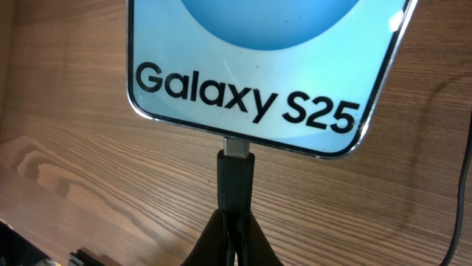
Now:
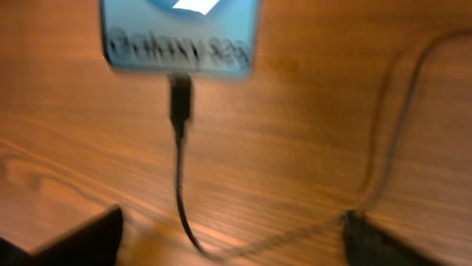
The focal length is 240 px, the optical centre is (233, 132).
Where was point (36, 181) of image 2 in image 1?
[65, 186]
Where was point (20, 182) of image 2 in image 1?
[49, 186]
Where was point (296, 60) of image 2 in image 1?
hidden
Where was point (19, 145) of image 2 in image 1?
[52, 150]
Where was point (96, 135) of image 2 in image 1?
[127, 146]
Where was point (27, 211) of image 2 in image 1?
[52, 215]
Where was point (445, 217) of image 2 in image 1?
out of view
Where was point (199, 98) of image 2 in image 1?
hidden
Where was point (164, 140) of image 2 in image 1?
[194, 156]
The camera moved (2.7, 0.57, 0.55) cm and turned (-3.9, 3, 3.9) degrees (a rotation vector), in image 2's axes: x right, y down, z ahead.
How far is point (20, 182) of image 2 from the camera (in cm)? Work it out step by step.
Same point in image 1: (49, 186)
Lens distortion: small
With the camera's turn undone = (49, 186) rotated by (3.9, -3, -3.9) degrees = (35, 184)
Parallax in x = 35 - 20 = 15 px
Pixels from centre = 35 - 233 = -198 px
Depth = (focal length * move right - pixels from centre * move ahead) / parallax = (240 * 2.7 - (-198) * 0.55) / 15 = (648 - (-108.9)) / 15 = 756.9 / 15 = 50.5 cm
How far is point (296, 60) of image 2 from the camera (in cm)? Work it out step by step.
Same point in image 1: hidden, so can't triangulate
Estimated depth: about 27.4 cm
